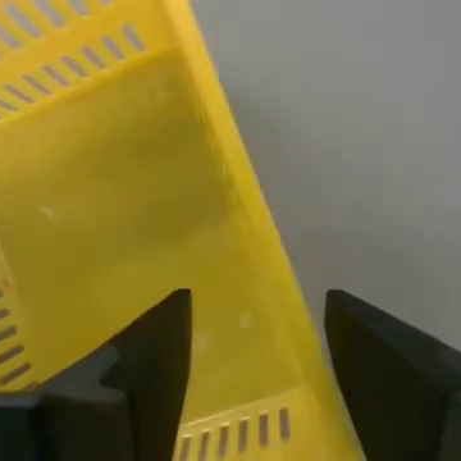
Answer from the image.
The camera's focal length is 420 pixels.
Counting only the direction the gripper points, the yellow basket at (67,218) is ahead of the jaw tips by 5.0 centimetres.
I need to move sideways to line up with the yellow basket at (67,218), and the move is 6.8 centimetres to the left.
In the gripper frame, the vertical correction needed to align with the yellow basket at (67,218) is 0.9 centimetres up.
